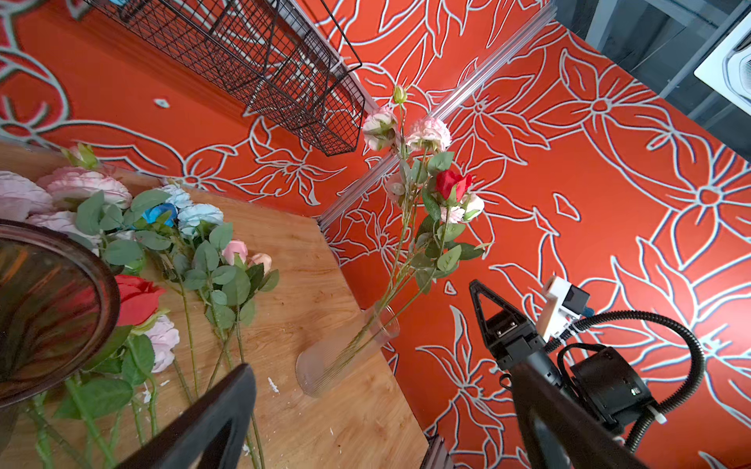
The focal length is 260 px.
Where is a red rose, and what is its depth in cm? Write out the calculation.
Pixel: (450, 179)
Endpoints: (436, 182), (467, 188)
Span in pixels = √((467 − 436)² + (188 − 182)²) = 32 px
Physical span ≈ 5.3 cm
Distance from the camera = focal length × physical span ÷ span in pixels = 260 × 5.3 ÷ 32 = 43.1 cm
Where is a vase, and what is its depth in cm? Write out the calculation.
Pixel: (335, 355)
Endpoints: (334, 331), (358, 364)
Span in pixels = √((358 − 334)² + (364 − 331)²) = 41 px
Physical span ≈ 7.1 cm
Distance from the camera = focal length × physical span ÷ span in pixels = 260 × 7.1 ÷ 41 = 45.0 cm
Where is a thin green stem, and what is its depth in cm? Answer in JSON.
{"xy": [71, 386], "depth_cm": 24.1}
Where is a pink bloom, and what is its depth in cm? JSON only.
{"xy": [71, 183], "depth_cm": 31.0}
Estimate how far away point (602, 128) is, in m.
0.673
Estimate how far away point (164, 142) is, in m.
0.493
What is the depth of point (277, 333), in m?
0.519
